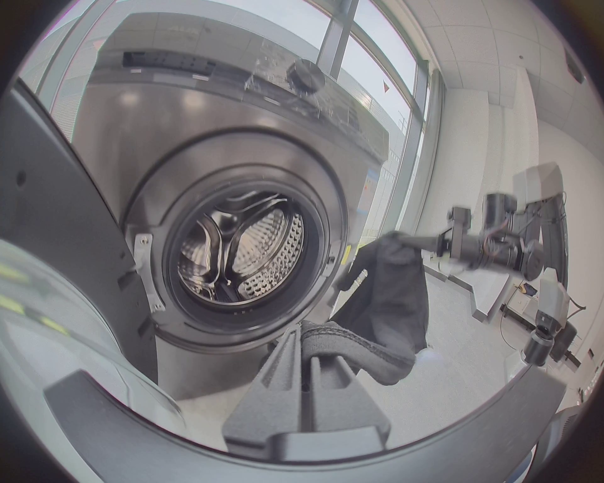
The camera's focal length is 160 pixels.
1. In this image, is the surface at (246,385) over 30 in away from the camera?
No.
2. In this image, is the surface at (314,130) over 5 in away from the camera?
Yes.
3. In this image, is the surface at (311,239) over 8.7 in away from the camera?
Yes.
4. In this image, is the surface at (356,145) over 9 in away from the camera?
Yes.
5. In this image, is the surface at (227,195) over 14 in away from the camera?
No.
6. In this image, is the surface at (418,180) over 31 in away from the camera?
Yes.
